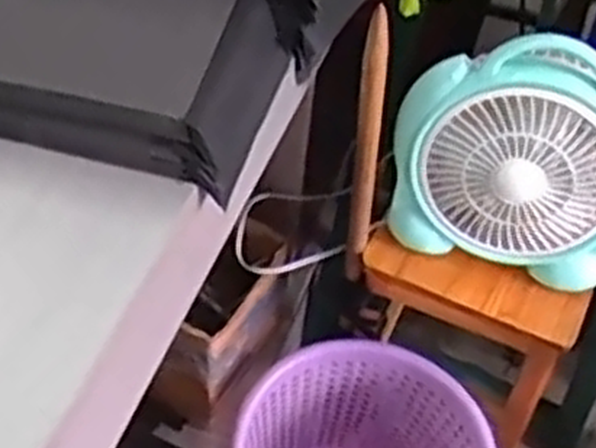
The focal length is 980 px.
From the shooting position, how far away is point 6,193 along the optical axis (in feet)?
2.070

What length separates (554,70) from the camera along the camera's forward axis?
0.874 m

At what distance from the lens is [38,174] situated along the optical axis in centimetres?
65.0

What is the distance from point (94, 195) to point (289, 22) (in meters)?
0.205

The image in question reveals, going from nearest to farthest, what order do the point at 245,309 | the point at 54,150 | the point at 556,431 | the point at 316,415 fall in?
the point at 54,150
the point at 245,309
the point at 316,415
the point at 556,431

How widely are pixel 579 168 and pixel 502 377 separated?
525 mm

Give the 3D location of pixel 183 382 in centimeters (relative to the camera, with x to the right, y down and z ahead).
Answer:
(-12.8, 17.7, 108.9)

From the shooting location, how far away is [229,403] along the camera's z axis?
1139mm

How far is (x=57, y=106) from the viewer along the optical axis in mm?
630

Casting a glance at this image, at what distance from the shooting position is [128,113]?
2.031ft

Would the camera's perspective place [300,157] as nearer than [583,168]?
No

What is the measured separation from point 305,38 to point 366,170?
0.778 ft

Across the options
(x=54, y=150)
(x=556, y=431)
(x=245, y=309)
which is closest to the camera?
(x=54, y=150)

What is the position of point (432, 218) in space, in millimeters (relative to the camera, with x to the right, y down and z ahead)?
(133, -6, 984)

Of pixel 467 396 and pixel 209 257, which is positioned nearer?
pixel 209 257

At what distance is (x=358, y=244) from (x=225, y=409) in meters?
0.268

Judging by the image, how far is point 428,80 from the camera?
0.912m

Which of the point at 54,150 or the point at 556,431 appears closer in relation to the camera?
the point at 54,150

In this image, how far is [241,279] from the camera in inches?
43.17

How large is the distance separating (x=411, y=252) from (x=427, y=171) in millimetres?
97

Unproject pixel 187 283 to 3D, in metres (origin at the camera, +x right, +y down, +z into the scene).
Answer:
(-0.077, 0.041, 0.676)

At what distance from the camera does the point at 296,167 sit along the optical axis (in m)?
1.099

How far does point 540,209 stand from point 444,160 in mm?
100
